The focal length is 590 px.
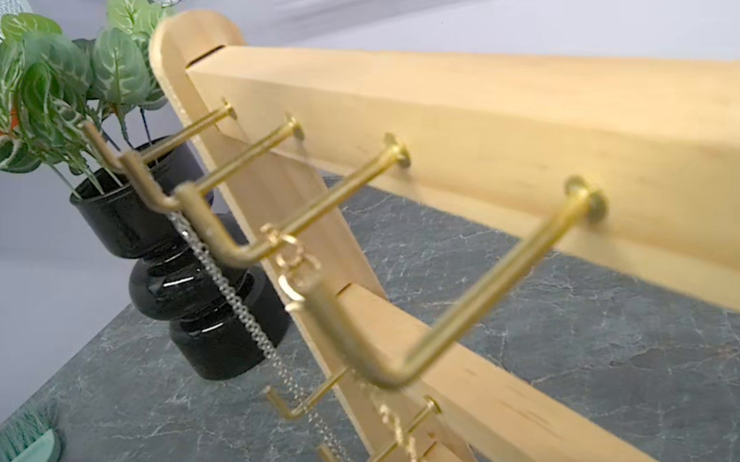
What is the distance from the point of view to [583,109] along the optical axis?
6.4 centimetres

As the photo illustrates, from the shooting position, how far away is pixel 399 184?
0.105 metres

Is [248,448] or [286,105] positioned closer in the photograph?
[286,105]

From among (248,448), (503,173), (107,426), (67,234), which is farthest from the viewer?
(67,234)

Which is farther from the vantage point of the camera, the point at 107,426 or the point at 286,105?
the point at 107,426

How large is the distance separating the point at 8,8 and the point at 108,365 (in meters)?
0.321

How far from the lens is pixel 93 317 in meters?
0.740

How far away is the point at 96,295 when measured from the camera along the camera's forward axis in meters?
0.743

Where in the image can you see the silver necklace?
[235, 303]

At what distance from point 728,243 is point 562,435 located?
0.096m

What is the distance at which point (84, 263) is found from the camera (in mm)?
734

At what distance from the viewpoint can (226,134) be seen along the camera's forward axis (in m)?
0.166

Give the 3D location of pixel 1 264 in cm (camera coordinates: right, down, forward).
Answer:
(-37.1, 2.9, 67.6)

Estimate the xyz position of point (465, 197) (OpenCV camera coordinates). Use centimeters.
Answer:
(1.5, -0.5, 9.0)

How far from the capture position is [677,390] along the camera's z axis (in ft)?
1.103

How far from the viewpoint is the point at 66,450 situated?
0.560 metres

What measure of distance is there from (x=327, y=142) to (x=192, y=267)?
1.308 feet

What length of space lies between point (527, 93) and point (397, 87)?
0.027 metres
